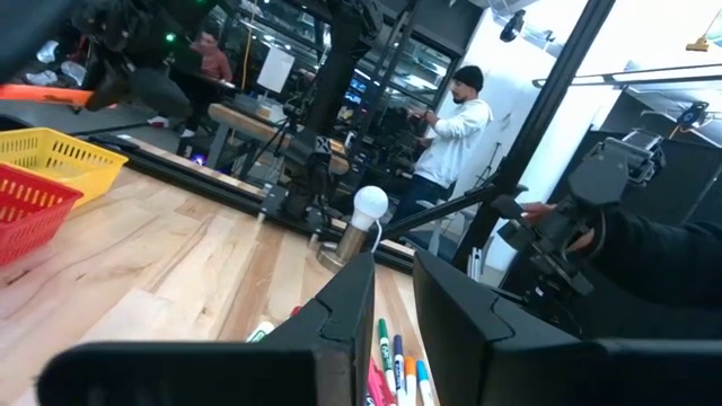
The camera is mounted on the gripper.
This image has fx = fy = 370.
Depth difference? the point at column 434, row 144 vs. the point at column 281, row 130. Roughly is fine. 0.4 metres
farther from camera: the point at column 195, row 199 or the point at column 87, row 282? The point at column 195, row 199
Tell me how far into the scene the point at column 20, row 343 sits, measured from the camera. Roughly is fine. 0.3 metres
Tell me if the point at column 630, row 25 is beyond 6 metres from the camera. No
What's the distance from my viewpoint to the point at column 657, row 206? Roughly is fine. 2.1 metres
